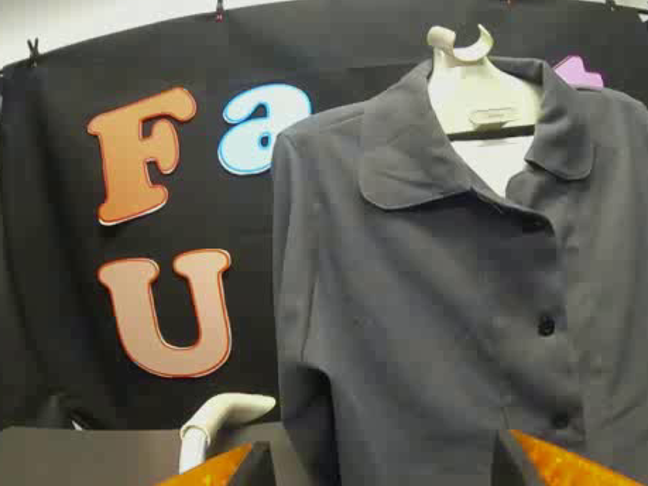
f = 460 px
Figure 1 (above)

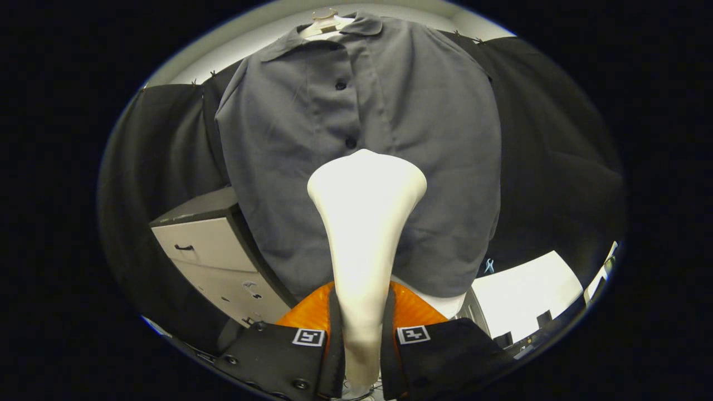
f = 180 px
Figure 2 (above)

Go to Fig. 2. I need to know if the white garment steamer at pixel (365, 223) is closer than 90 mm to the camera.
no
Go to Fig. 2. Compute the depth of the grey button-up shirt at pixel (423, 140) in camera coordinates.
212 mm
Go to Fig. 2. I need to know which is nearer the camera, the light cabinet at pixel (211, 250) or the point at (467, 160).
the point at (467, 160)
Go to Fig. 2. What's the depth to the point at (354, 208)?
120 mm
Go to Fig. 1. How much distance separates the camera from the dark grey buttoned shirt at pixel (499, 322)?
355 mm
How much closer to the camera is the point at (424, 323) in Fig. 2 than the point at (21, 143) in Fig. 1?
996 mm
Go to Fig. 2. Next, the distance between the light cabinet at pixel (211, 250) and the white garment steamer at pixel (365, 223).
408 mm
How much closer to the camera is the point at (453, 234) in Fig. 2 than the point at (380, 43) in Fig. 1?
824 mm
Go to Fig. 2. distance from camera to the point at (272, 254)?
273 mm
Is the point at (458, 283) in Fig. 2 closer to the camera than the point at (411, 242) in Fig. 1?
yes
